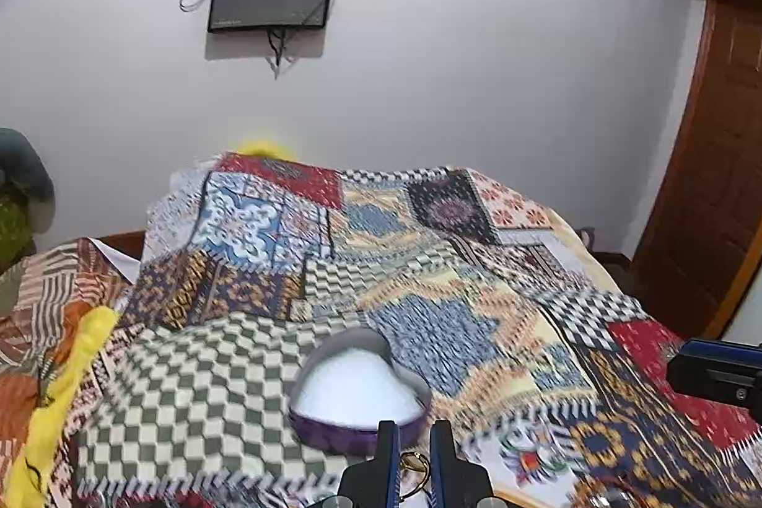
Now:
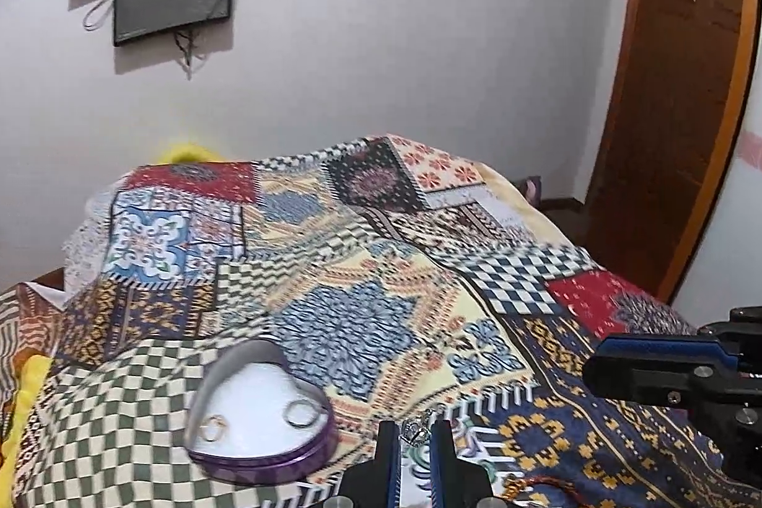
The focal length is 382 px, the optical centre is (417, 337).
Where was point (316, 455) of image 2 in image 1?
[410, 435]
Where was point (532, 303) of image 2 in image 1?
[595, 338]
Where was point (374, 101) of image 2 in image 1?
[449, 132]
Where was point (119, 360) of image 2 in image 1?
[209, 326]
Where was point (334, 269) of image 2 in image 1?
[423, 282]
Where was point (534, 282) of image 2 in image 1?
[597, 322]
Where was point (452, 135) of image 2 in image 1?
[517, 177]
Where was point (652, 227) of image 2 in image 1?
[694, 291]
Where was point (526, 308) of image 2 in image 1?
[591, 342]
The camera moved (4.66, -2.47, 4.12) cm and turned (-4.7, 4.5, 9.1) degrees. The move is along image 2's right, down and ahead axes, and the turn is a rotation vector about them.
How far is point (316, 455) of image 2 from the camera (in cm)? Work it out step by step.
Same point in image 1: (410, 435)
Lens distortion: too large to triangulate
Estimated depth ≈ 22.3 cm
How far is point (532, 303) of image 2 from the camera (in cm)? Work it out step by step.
Same point in image 1: (595, 338)
Lens distortion: too large to triangulate
Estimated depth ≈ 32.9 cm
